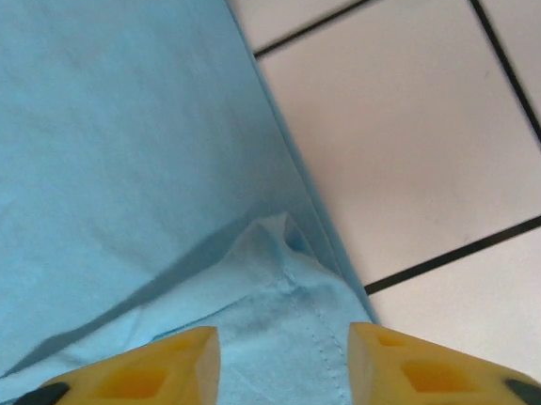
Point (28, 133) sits 16.3 centimeters from the camera.
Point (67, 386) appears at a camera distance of 6.3 centimeters.
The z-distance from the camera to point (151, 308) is 15.3 centimeters.
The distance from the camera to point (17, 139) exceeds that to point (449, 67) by 2.8 centimeters.
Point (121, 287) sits 15.5 centimeters from the camera.
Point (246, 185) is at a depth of 14.7 centimeters.
